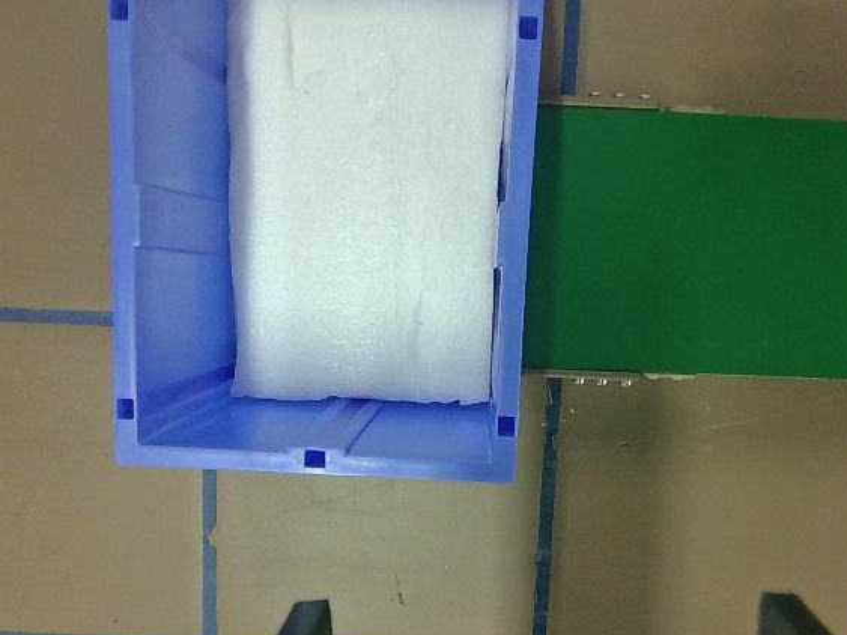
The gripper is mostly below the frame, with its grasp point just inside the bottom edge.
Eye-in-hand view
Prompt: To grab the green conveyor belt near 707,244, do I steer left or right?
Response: right

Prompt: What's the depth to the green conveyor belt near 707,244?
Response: 40.3 cm

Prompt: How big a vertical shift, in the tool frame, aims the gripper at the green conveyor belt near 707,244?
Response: up by 9.8 cm

